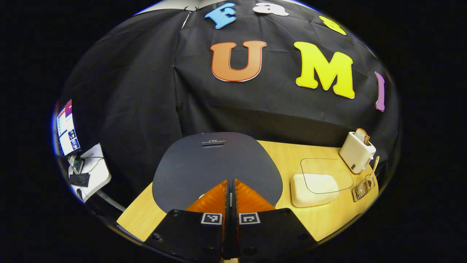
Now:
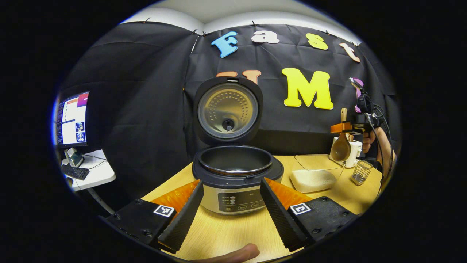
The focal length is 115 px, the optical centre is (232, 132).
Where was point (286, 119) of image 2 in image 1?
[297, 102]
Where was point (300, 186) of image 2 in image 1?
[297, 197]
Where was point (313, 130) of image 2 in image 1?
[327, 119]
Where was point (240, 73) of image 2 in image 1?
[239, 44]
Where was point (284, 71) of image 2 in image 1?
[296, 44]
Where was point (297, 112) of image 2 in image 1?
[311, 95]
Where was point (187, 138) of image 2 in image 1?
[182, 119]
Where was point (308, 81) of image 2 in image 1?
[328, 60]
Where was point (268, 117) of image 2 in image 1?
[274, 97]
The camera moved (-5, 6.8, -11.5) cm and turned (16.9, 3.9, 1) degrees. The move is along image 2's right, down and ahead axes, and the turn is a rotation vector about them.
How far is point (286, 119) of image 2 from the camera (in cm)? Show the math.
Match in image 1: (297, 102)
Lens distortion: too large to triangulate
Estimated depth ~ 60.8 cm
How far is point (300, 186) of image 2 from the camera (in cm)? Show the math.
Match in image 1: (297, 197)
Lens distortion: too large to triangulate
Estimated depth ~ 28.0 cm
